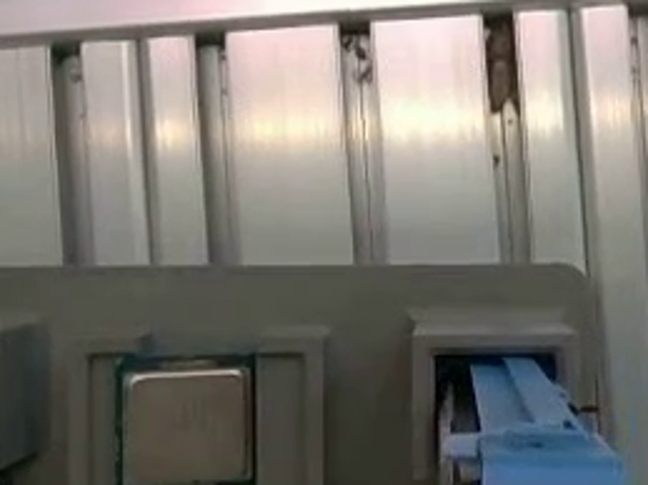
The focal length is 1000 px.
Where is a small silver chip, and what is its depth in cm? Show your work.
Location: (183, 411)
Opposite edges: (121, 428), (248, 428)
Apparent size = 248 - 121 = 127 px
True size: about 3.2 cm
Distance = focal length * true size / apparent size = 1000 * 3.2 / 127 = 25.2 cm
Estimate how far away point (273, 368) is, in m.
0.258
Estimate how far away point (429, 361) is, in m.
0.241
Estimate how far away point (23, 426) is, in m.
0.250
